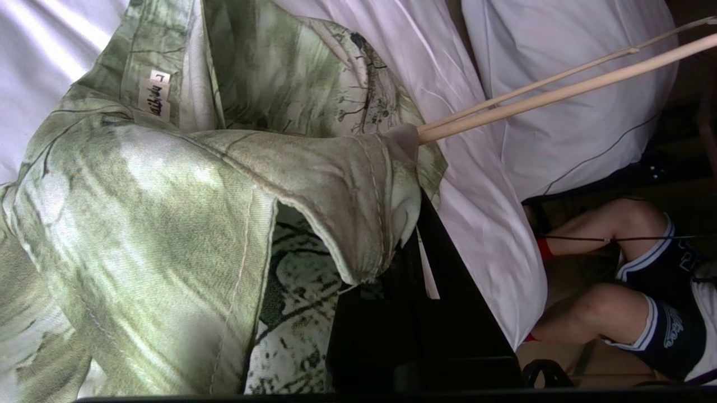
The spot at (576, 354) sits 64.4 inches from the camera.
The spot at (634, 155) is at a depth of 39.4 inches.
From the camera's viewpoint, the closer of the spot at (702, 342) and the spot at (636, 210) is the spot at (702, 342).
